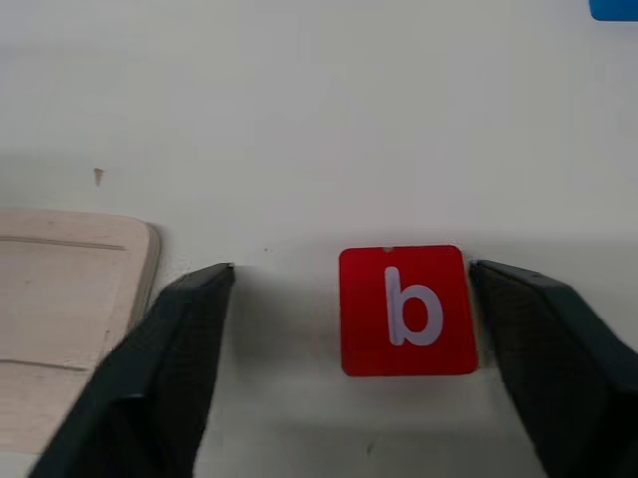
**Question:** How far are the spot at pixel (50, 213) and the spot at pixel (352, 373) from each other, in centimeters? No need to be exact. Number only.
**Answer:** 11

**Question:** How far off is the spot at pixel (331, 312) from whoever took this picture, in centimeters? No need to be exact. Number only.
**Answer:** 11

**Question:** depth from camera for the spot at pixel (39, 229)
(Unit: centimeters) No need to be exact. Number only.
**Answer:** 12

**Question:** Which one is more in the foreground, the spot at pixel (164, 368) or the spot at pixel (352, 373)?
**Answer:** spot at pixel (164, 368)

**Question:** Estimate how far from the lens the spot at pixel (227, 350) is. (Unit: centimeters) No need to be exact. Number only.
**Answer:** 11

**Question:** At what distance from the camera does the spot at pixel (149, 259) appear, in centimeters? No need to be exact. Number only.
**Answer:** 11

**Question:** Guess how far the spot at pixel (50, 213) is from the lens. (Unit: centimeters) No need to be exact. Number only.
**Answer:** 12

